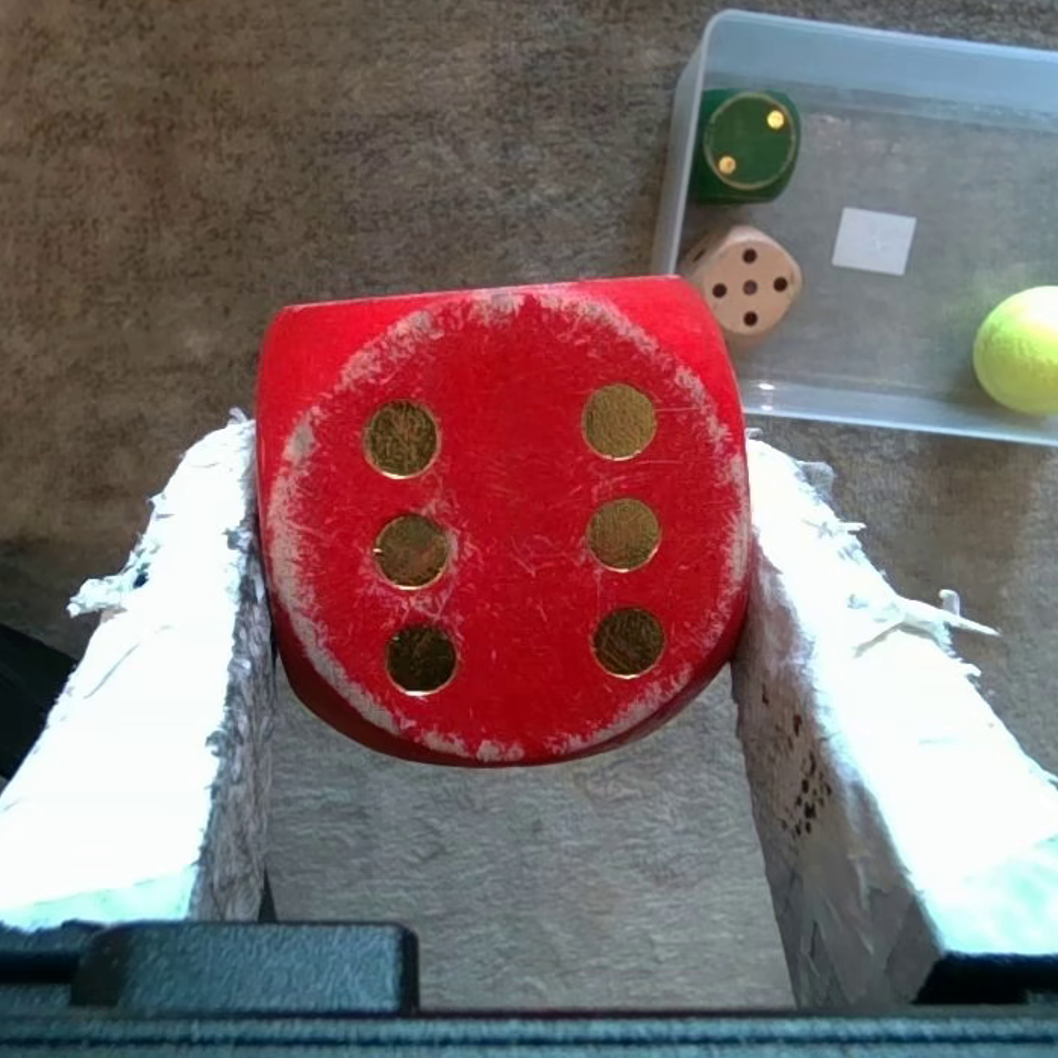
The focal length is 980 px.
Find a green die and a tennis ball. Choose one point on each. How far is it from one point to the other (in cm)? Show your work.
Green die: pixel (748, 143), depth: about 47.0 cm
Tennis ball: pixel (1046, 350), depth: about 48.7 cm
Difference in the image plane: about 18.5 cm
Depth difference = 48.7 - 47.0 = 1.7 cm
Distance = sqrt(difference in the image plane^2 + depth difference^2) = sqrt(18.5^2 + 1.7^2) = 18.6 cm
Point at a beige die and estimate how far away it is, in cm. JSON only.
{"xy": [748, 279], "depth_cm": 48.5}
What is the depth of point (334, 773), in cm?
60.2
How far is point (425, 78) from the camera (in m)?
0.51
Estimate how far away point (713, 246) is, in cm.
49.5
